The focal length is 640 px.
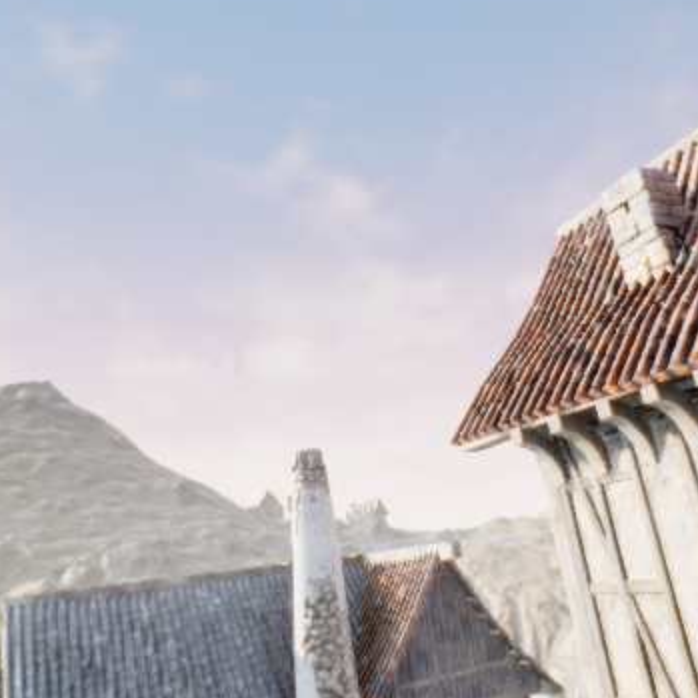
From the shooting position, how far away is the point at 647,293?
596cm

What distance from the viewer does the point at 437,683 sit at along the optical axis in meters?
13.1

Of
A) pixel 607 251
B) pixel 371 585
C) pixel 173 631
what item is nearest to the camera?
pixel 607 251

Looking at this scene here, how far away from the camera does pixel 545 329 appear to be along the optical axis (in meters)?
7.40

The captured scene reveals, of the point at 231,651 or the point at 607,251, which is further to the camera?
the point at 231,651

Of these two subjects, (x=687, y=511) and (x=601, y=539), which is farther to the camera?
(x=601, y=539)

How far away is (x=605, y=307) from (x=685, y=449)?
5.97 feet

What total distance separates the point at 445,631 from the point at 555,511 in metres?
8.09

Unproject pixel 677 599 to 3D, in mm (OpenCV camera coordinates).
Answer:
(2599, 1938, 5210)

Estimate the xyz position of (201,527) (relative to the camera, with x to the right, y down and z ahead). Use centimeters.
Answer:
(-1829, 2168, 8295)

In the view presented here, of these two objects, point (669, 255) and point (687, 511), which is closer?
point (687, 511)

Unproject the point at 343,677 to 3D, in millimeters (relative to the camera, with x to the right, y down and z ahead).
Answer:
(-75, 5623, 11767)

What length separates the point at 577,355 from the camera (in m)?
6.05

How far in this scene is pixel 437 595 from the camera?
44.9ft

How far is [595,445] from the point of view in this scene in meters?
5.80

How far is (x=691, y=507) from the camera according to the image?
200 inches

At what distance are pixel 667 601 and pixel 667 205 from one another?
364 centimetres

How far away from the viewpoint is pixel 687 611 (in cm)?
513

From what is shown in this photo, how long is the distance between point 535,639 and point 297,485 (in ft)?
133

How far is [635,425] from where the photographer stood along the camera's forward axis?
5348mm

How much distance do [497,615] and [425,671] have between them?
4229 centimetres

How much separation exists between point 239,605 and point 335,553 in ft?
9.58

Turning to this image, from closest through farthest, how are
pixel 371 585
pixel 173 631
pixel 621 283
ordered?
pixel 621 283 → pixel 173 631 → pixel 371 585
